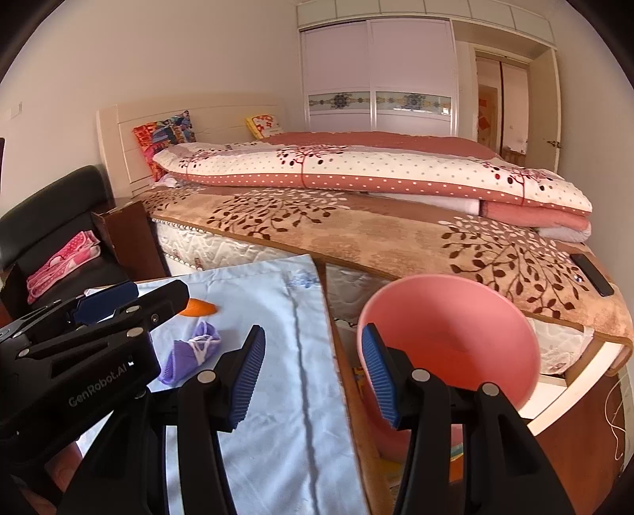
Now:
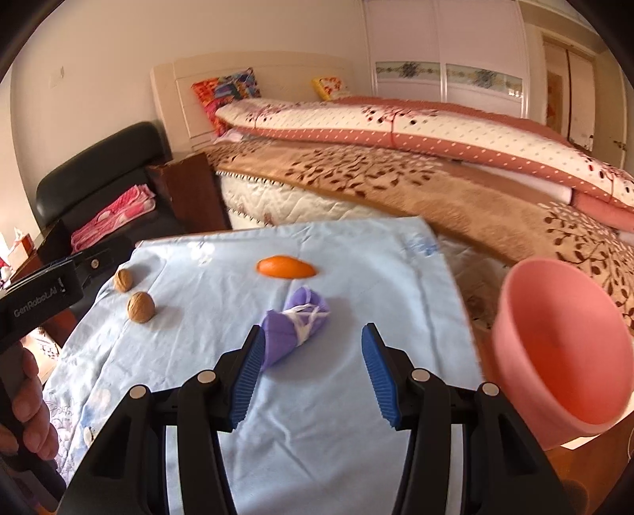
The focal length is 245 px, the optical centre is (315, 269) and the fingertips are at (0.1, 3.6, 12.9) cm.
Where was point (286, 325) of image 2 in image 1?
[188, 350]
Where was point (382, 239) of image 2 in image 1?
[270, 278]
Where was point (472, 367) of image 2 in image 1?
[333, 376]
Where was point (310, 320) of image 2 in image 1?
[205, 346]
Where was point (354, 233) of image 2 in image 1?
[249, 275]
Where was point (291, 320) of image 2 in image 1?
[191, 347]
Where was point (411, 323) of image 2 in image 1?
[284, 344]
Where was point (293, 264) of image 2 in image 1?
[200, 304]
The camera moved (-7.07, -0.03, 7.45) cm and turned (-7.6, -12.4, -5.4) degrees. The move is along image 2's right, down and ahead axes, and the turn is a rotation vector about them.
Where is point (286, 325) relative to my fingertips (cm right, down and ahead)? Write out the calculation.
In image 1: (188, 350)
Lens distortion: too large to triangulate
Depth ≈ 19.3 cm
Right of the camera = (x − centre x) × depth ÷ focal length = (286 − 315) × 19.3 ÷ 245 = -2.3 cm
Down from the camera = (y − centre y) × depth ÷ focal length = (325 − 269) × 19.3 ÷ 245 = 4.4 cm
From the fingertips = (right, down, depth) − fingertips = (-2.3, 4.4, 19.3) − (0.1, 3.6, 12.9) = (-2.4, 0.8, 6.4) cm
Between the fingers? no
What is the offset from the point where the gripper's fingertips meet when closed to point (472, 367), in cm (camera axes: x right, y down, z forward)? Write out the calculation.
In image 1: (333, 376)
Lens distortion: too large to triangulate
Depth ≈ 15.7 cm
Right of the camera ≈ 12.8 cm
Down from the camera ≈ 8.0 cm
From the fingertips = (right, down, depth) − fingertips = (12.8, 8.0, 15.7) − (0.1, 3.6, 12.9) = (12.7, 4.4, 2.8) cm
Between the fingers? no
